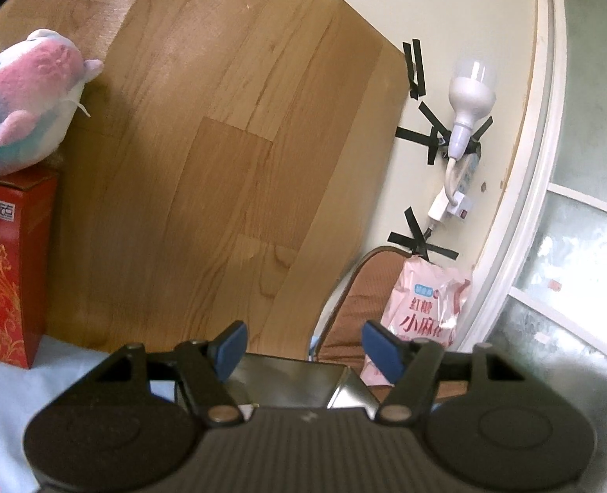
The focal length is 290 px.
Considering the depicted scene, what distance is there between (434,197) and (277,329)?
1.196 ft

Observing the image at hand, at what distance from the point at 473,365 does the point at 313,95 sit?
34.2 cm

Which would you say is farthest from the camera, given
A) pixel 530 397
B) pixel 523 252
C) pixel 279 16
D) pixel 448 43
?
pixel 523 252

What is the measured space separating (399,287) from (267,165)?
0.272 meters

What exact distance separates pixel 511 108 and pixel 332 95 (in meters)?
0.546

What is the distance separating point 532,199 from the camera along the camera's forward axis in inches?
21.13

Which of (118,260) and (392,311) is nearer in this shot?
(118,260)

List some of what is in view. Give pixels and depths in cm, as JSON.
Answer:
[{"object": "brown cushion", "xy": [353, 302], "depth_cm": 47.7}, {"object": "open black box", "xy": [293, 381], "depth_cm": 31.1}]

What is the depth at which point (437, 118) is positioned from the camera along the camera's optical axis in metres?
0.445

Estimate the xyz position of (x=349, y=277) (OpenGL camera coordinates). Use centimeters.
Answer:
(7.5, -5.0, -47.0)

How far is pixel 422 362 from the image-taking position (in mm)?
78

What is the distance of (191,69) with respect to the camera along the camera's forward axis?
266 millimetres

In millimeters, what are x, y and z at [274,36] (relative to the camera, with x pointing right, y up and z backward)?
(-36, 252, -283)

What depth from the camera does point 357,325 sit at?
0.493 metres

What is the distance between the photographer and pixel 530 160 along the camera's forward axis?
0.548 m

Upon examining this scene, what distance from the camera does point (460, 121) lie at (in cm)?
36.1

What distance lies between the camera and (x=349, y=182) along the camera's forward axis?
38.9 cm

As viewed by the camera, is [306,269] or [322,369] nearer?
[322,369]
